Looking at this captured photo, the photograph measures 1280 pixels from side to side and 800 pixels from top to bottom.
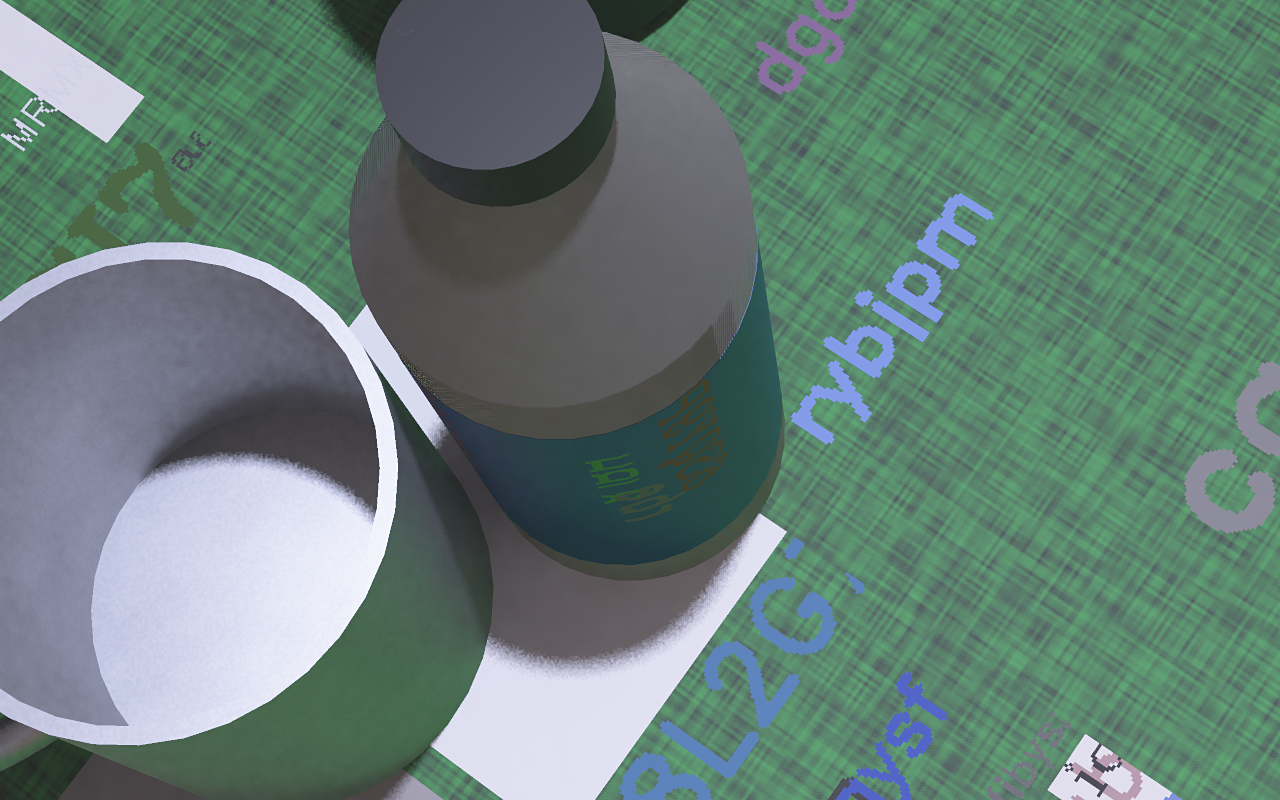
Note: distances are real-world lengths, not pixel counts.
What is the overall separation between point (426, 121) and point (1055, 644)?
20.2cm

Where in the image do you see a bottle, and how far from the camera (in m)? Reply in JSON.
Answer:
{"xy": [572, 279], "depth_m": 0.319}

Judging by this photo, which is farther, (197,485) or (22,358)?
(197,485)

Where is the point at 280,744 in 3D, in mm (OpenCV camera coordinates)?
(-61, 58, 385)

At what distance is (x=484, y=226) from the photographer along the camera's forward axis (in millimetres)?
311

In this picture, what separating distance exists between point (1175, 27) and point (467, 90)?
0.230m

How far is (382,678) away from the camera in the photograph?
39.3cm

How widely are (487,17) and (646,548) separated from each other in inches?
6.10

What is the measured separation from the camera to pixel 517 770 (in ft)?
1.461

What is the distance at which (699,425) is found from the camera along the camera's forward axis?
37.2cm

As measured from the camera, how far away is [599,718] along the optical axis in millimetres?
447

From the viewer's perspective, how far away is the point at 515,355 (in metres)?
0.329

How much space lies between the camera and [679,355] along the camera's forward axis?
0.336 m

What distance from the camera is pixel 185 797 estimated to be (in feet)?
1.479

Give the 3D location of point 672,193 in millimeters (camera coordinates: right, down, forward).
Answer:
(5, -29, 324)

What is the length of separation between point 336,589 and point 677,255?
0.511 feet

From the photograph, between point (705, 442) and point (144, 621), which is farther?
point (144, 621)
